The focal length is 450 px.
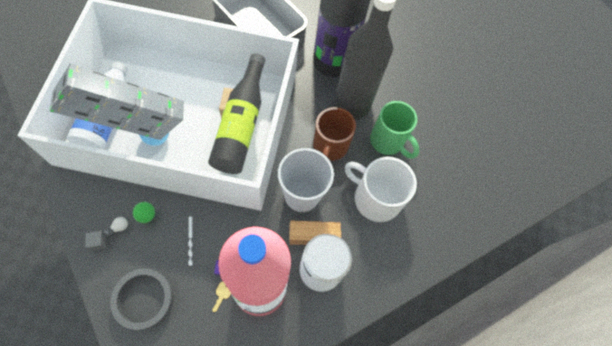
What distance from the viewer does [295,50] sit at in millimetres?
814

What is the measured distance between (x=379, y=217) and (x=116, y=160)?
45.8 cm

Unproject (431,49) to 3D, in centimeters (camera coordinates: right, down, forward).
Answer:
(27.5, -27.3, 98.6)

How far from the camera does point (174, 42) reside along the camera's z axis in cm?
89.5

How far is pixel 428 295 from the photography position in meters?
1.571

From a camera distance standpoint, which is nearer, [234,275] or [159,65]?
[234,275]

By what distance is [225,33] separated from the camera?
2.753ft

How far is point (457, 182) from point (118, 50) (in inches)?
29.11

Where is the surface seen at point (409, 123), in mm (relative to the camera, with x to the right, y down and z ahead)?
(194, -94, 845)

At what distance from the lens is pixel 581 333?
54.3 centimetres

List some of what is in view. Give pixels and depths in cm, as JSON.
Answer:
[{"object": "cup", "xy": [304, 178], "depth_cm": 83.5}, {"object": "cube", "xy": [95, 240], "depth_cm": 75.3}, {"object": "mug", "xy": [384, 186], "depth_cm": 85.0}, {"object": "ball", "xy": [144, 212], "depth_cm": 76.7}]

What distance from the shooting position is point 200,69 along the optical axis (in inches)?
36.34

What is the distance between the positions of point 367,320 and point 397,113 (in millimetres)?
381

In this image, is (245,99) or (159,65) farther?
(159,65)

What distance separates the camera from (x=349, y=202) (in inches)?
32.95

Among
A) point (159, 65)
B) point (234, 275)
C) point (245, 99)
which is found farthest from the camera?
point (159, 65)

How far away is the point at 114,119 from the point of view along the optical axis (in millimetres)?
722

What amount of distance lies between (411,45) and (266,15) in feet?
1.070
